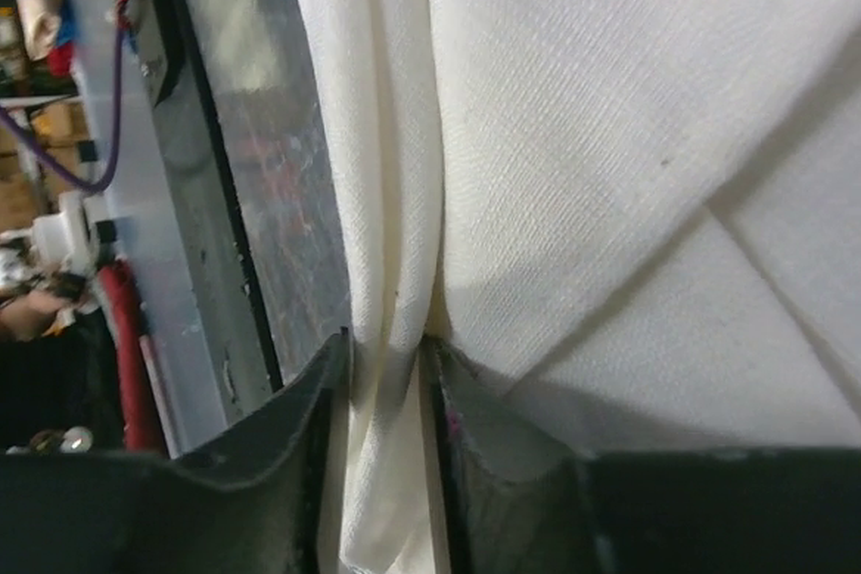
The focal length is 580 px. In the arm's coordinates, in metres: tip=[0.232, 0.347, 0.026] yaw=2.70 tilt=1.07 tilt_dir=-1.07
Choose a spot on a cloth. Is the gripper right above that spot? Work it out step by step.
Cloth: pixel (596, 133)
Where the gripper would land: (384, 349)
Offset right in the picture ≈ 0.052 m
Offset up in the picture ≈ 0.058 m
Picture right, in the arm's axes = (cos(yaw), sin(yaw)) = (cos(2.70), sin(2.70)) = (-0.904, 0.427)
Picture up, in the arm's axes = (-sin(yaw), cos(yaw)) = (-0.427, -0.904)
Move = offset right * picture right + offset up * picture up = 0.052 * (-0.904, 0.427) + 0.058 * (-0.427, -0.904) = (-0.072, -0.030) m
New position = tip + move = (0.232, 0.347) + (-0.072, -0.030) = (0.160, 0.317) m
Length of the move = sqrt((-0.072)^2 + (-0.030)^2) = 0.078 m
Lined up (within 0.02 m)? 0.078 >= 0.02, so no
